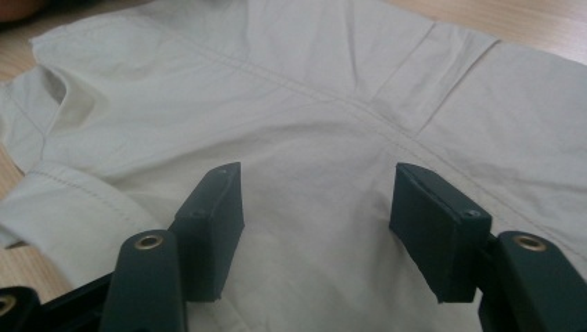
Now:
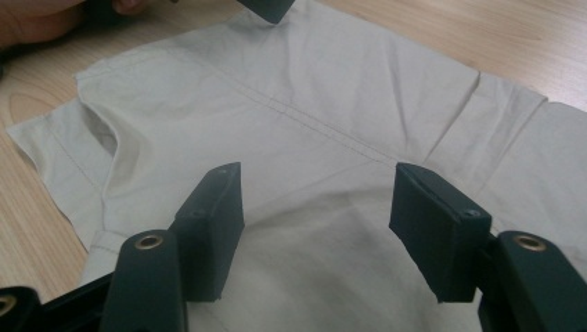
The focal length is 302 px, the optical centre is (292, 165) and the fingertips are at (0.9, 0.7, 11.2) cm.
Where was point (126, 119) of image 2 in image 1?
[83, 79]
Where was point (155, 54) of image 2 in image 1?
[114, 20]
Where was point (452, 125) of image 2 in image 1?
[401, 66]
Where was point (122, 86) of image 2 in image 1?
[79, 49]
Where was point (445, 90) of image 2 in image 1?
[398, 37]
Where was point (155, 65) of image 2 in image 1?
[113, 30]
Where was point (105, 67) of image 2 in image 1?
[63, 31]
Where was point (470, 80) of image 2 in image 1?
[425, 28]
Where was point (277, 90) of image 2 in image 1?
[235, 49]
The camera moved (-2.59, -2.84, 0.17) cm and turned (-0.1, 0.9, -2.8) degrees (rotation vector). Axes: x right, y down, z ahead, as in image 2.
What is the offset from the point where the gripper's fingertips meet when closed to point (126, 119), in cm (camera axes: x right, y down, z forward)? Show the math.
Same point in image 1: (83, 79)
Lens distortion: small
Without the rotation = (83, 79) rotated by (0.1, -0.9, 2.8) degrees = (80, 67)
Shift in y = 67 − 119 = -52 px
Pixels from centre = 67 − 165 = -98 px
Depth = (focal length × move down − pixels from centre × move ahead) ÷ shift = (302 × (-2.84) − (-98) × 0.17) ÷ (-52) = (-857.68 − (-16.66)) ÷ (-52) = -841.02 ÷ (-52) = 16.2 cm
Right of the camera = (x − centre x) × depth ÷ focal length = (126 − 292) × 16.2 ÷ 302 = -8.9 cm
Down from the camera = (y − centre y) × depth ÷ focal length = (119 − 165) × 16.2 ÷ 302 = -2.5 cm
From the fingertips = (right, down, depth) − fingertips = (-8.9, -2.5, 16.2) − (0.9, 0.7, 11.2) = (-9.8, -3.2, 5.0) cm
Between the fingers? no
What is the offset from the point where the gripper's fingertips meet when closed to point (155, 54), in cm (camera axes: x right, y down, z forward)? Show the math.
Same point in image 1: (114, 20)
Lens distortion: small
Without the rotation = (114, 20) rotated by (0.1, -0.9, 2.8) degrees = (115, 9)
Shift in y = 9 − 54 = -45 px
Pixels from centre = 9 − 165 = -156 px
Depth = (focal length × move down − pixels from centre × move ahead) ÷ shift = (302 × (-2.84) − (-156) × 0.17) ÷ (-45) = (-857.68 − (-26.52)) ÷ (-45) = -831.16 ÷ (-45) = 18.5 cm
Right of the camera = (x − centre x) × depth ÷ focal length = (155 − 292) × 18.5 ÷ 302 = -8.4 cm
Down from the camera = (y − centre y) × depth ÷ focal length = (54 − 165) × 18.5 ÷ 302 = -6.8 cm
From the fingertips = (right, down, depth) − fingertips = (-8.4, -6.8, 18.5) − (0.9, 0.7, 11.2) = (-9.3, -7.5, 7.3) cm
Between the fingers? no
